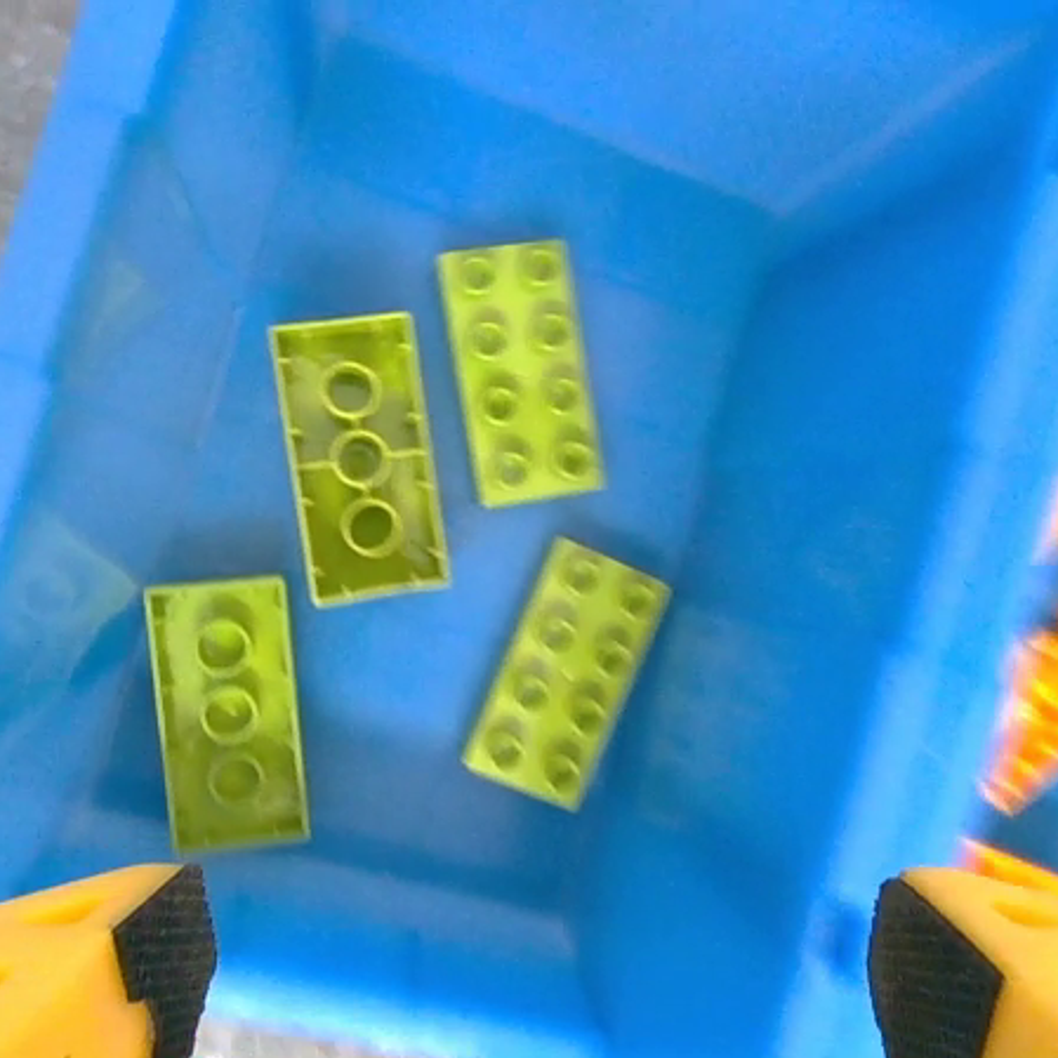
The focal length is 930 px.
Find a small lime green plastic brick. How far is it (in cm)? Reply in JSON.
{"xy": [592, 613], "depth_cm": 24.0}
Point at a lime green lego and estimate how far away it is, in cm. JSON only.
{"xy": [507, 295], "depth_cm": 23.0}
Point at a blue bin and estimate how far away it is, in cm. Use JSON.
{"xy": [854, 222], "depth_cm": 21.1}
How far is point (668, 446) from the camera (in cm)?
25.2
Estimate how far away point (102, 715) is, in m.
0.208
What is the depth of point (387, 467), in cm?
21.7
